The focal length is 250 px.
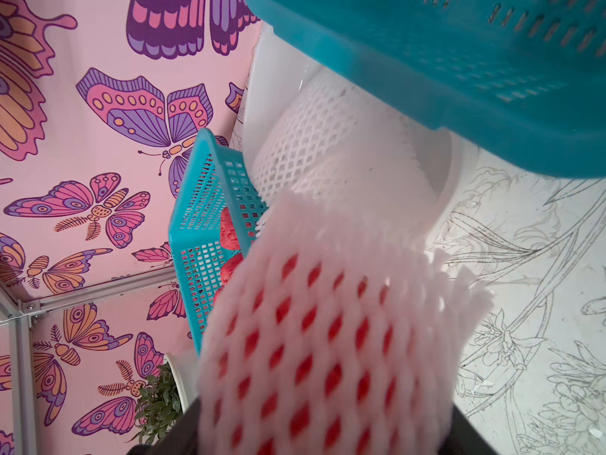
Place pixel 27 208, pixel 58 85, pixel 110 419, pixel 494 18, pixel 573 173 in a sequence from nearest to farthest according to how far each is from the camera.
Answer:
pixel 573 173 < pixel 494 18 < pixel 58 85 < pixel 27 208 < pixel 110 419

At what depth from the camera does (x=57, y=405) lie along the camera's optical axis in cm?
61.6

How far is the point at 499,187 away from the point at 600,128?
117 mm

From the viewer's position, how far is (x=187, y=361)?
0.559 m

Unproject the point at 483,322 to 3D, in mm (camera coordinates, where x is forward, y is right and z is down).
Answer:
(190, 141, 69)

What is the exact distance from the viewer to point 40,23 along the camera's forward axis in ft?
0.985

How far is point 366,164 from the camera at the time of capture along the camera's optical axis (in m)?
0.178

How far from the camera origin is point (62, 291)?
703 mm

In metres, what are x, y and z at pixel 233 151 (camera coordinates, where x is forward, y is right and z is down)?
(0.325, -0.085, -0.089)

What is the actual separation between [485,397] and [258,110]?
1.113ft

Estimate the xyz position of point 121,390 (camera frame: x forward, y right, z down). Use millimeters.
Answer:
(670, -443, 374)

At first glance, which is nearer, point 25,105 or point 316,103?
point 316,103

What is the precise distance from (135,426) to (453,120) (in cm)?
86.1

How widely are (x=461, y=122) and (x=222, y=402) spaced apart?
0.368 feet

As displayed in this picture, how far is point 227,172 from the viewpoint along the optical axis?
0.297 meters

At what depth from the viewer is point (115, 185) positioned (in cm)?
51.5

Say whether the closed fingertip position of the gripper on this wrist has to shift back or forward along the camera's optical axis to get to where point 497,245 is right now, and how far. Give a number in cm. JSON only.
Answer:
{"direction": "forward", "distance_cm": 8.0}

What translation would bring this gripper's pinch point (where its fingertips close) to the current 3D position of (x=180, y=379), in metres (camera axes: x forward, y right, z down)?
(0.425, -0.244, 0.226)

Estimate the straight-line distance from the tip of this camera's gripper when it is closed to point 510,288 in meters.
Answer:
0.162

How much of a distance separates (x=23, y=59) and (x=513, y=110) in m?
0.484

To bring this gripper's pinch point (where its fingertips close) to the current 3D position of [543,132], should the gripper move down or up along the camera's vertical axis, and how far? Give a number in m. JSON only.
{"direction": "up", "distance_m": 0.077}

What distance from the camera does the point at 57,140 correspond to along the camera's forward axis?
15.93 inches

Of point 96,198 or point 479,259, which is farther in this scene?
point 96,198

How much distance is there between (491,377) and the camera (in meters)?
0.193

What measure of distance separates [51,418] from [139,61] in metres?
0.720

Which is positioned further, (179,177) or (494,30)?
(179,177)

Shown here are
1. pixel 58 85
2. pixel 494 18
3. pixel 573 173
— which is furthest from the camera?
pixel 58 85
